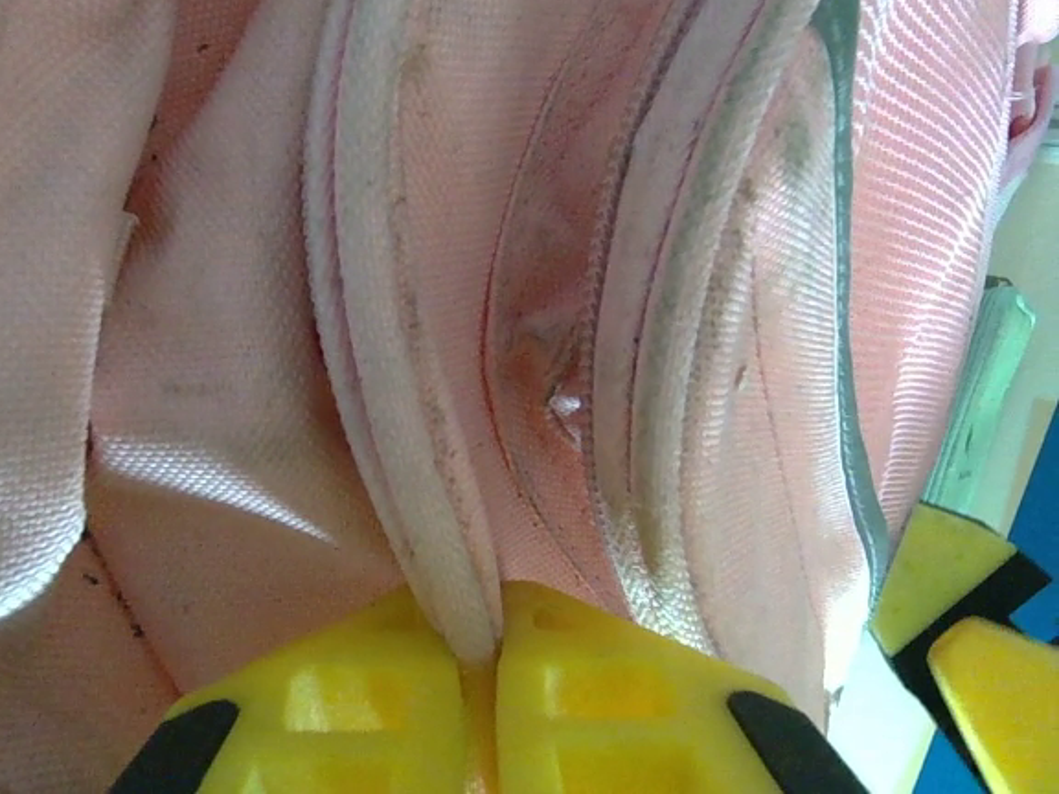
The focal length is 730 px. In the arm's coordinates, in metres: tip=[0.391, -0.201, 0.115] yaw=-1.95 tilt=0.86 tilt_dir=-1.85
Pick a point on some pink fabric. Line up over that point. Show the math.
Pink fabric: at (250, 280)
Going straight down, the gripper lands at: (322, 523)
Offset right in the image ≈ -0.010 m
Offset up in the image ≈ 0.043 m
Image right, in the arm's axes = (cos(yaw), sin(yaw)) = (cos(-1.95), sin(-1.95)) = (-0.370, -0.929)
Image up, in the arm's axes = (-sin(yaw), cos(yaw)) = (0.929, -0.370)
Move = offset right · image right + offset up · image up = -0.010 · (-0.370, -0.929) + 0.043 · (0.929, -0.370) = (0.044, -0.007) m
New position = tip + move = (0.391, -0.201) + (0.044, -0.007) = (0.435, -0.208) m
Distance to move = √(0.044² + (-0.007)²) = 0.045 m
Already lined up (within 0.02 m)? 0.045 ≥ 0.02, so no
